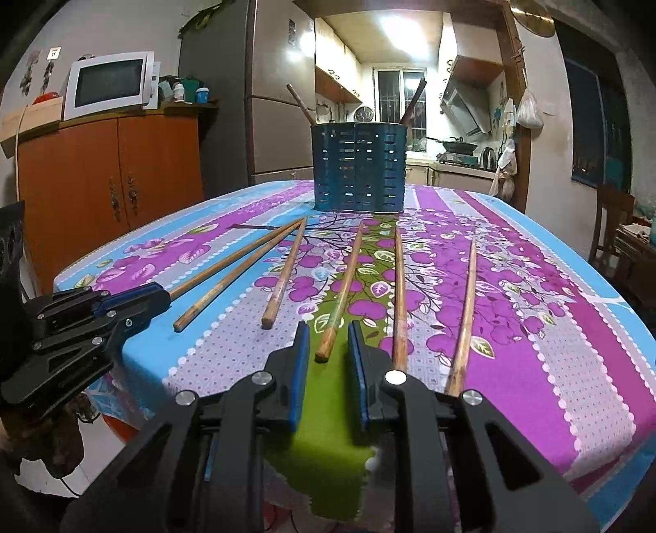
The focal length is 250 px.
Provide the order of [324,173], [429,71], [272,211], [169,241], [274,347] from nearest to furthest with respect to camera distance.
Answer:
[274,347] < [169,241] < [324,173] < [272,211] < [429,71]

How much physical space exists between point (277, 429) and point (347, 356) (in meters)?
0.06

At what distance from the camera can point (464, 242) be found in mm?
263

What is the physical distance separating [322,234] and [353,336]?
194mm

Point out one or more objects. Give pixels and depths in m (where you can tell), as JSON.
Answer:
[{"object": "blue slotted utensil holder", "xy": [358, 176], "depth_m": 0.353}, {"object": "orange cabinet", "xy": [110, 176]}, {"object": "microwave", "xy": [110, 83]}]

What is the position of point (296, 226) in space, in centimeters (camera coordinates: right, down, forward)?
(-4.1, -5.7, 31.4)

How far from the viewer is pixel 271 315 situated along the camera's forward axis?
5.74 inches

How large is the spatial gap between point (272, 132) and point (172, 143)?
0.44 m

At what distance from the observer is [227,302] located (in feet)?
0.54

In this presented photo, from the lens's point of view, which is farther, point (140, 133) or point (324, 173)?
point (140, 133)

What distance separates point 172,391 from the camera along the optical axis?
0.312 feet

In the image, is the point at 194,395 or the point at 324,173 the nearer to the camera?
the point at 194,395

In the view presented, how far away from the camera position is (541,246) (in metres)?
0.26

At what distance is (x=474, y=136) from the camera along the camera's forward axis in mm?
1967

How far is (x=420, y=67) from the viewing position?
2.54 metres

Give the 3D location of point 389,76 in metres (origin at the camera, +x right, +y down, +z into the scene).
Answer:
(0.884, -2.853, 2.781)

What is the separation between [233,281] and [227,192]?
1.02 meters

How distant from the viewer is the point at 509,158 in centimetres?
112.8
